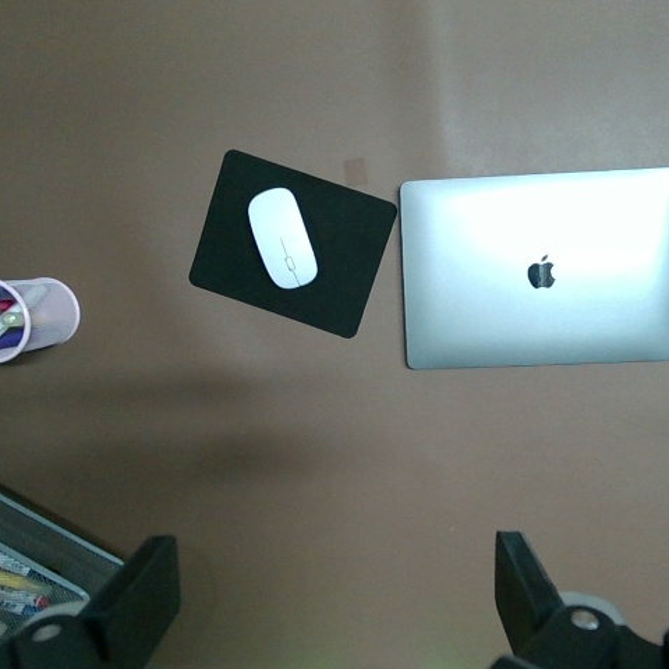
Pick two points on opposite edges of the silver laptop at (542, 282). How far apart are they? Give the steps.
Real size ≈ 20.8 cm
Opposite edges: (539, 176), (546, 364)
Size in pixels = sqrt((546 - 539)^2 + (364 - 176)^2) = 188 px
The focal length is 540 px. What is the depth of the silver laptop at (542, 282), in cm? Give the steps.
Distance from the camera = focal length * real size / size in pixels = 540 * 20.8 / 188 = 59.7 cm
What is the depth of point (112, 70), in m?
0.60
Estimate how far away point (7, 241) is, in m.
0.64
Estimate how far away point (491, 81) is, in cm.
58.2
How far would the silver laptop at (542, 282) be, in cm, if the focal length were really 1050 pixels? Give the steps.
Distance from the camera = focal length * real size / size in pixels = 1050 * 20.8 / 188 = 116.2 cm
